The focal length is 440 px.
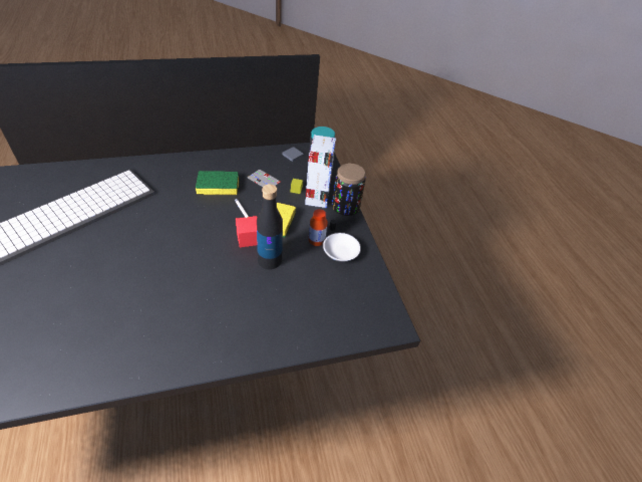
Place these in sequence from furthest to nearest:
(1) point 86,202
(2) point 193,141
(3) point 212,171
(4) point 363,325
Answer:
(2) point 193,141 → (3) point 212,171 → (1) point 86,202 → (4) point 363,325

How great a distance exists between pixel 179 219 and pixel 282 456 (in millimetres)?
865

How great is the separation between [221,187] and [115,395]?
603 millimetres

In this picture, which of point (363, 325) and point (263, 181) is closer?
point (363, 325)

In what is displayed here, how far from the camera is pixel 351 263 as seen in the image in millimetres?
1109

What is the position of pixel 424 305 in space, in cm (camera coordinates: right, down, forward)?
(45.8, 28.5, 193.5)

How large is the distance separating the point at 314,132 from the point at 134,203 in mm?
533

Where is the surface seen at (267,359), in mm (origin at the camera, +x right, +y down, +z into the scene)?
(-111, 246, 909)

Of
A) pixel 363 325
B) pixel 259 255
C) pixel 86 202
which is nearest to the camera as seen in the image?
pixel 363 325

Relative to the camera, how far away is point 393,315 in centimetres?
101.1

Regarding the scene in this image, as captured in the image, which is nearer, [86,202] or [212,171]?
[86,202]

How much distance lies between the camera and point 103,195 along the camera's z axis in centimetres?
118.3

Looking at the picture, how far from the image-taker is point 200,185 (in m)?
1.225

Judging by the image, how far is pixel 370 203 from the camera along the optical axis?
2374 mm

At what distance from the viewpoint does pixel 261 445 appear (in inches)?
58.23

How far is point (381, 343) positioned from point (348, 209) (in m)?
0.400

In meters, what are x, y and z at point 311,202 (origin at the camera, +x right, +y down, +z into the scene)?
(-0.027, -0.109, 1.236)

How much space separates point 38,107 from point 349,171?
1.018m

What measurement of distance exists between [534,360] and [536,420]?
254mm

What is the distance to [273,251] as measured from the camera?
1.029m

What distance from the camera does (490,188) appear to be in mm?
2553

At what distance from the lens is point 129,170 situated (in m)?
1.264

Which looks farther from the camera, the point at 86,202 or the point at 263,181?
the point at 263,181
